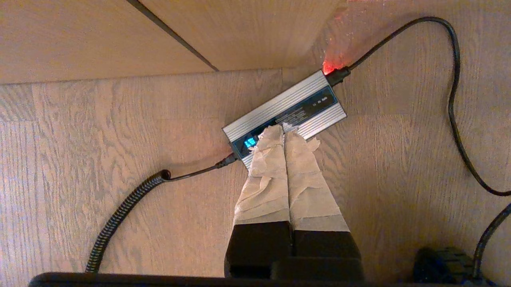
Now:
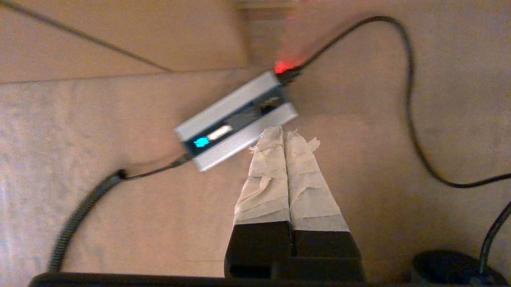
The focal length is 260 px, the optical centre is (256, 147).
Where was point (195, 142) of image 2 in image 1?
[246, 142]
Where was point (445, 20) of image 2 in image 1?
[492, 20]
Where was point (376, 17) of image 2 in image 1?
[424, 17]
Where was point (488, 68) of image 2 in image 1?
out of view
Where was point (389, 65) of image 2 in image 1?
[434, 66]
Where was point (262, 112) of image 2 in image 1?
[311, 112]
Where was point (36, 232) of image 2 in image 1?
[73, 234]
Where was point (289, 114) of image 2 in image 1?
[337, 114]
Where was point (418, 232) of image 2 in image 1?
[459, 231]
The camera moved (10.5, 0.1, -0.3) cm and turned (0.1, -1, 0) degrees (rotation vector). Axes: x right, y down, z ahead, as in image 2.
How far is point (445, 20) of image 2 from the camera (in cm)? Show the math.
Same point in image 1: (492, 20)
Lens distortion: small
Without the rotation = (492, 20) rotated by (-0.1, 1, 0) degrees = (500, 19)
Disparity in x = 500 − 445 = 55 px
Pixels from centre = 500 − 256 = 244 px
Depth = (focal length × move right − pixels from centre × move ahead) ÷ disparity = (260 × 10.5 − 244 × (-0.3)) ÷ 55 = (2730 − (-73.2)) ÷ 55 = 2803.2 ÷ 55 = 51.0 cm
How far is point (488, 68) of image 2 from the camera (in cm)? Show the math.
Same point in image 1: out of view, so can't triangulate
Depth by eye ≈ 51.4 cm
